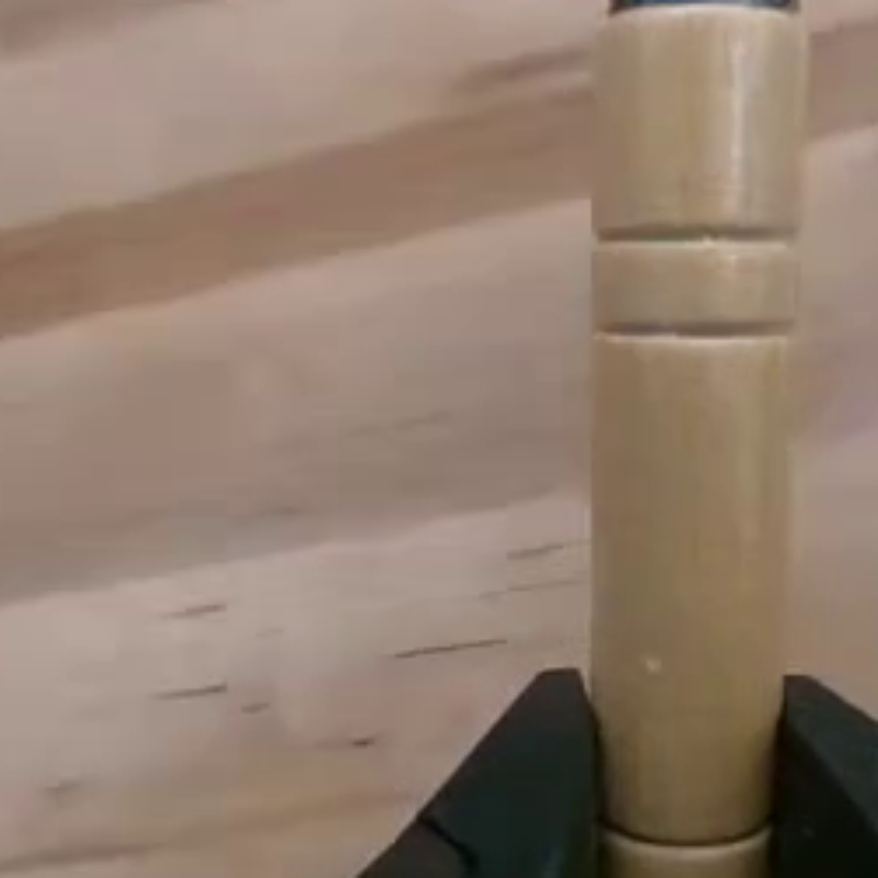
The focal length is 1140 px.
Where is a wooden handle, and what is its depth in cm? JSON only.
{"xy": [697, 64], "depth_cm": 8.2}
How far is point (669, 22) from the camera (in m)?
0.082
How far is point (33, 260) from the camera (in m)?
0.188
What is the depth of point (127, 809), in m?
0.194
